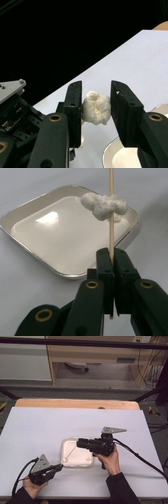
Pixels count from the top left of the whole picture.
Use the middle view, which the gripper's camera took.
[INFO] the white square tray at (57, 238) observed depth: 20.7cm
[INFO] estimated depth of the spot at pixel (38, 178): 32.9cm
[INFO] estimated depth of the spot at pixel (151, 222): 23.3cm
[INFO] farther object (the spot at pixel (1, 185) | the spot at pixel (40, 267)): the spot at pixel (1, 185)
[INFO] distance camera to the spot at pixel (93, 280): 7.4cm
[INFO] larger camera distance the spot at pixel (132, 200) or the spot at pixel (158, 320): the spot at pixel (132, 200)
